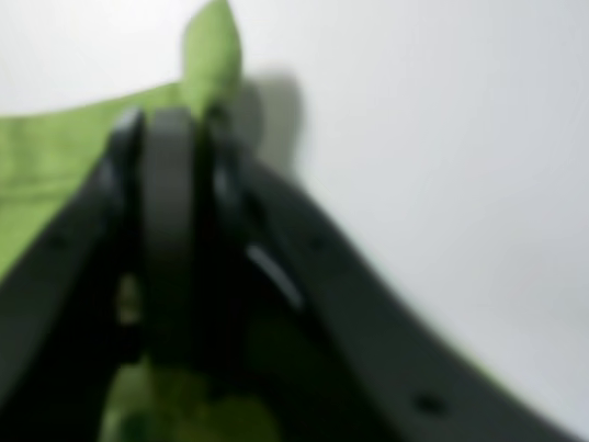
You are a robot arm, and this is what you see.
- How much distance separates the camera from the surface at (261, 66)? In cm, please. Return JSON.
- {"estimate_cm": 12.2}
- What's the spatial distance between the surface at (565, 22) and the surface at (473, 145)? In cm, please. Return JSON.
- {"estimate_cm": 2.6}
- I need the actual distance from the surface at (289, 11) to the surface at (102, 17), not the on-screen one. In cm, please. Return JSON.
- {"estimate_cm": 4.2}
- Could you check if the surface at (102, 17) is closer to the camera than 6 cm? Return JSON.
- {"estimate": false}
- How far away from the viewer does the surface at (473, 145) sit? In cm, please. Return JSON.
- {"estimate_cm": 11.5}
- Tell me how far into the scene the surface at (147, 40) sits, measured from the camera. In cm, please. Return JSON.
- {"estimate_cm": 12.6}
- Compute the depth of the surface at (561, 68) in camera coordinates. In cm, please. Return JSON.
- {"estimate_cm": 11.3}
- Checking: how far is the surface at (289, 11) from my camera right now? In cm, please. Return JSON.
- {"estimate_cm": 12.1}
